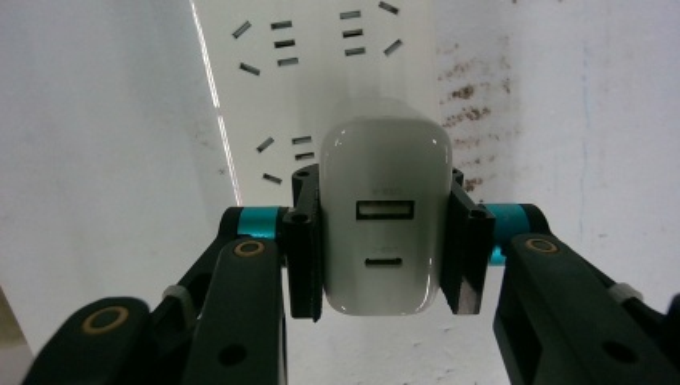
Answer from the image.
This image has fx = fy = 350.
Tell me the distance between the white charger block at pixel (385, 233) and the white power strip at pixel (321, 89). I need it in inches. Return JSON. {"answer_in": 3}
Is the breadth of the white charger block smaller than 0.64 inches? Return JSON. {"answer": false}
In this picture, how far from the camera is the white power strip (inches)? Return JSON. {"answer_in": 5}
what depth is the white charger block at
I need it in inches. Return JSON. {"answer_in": 4}
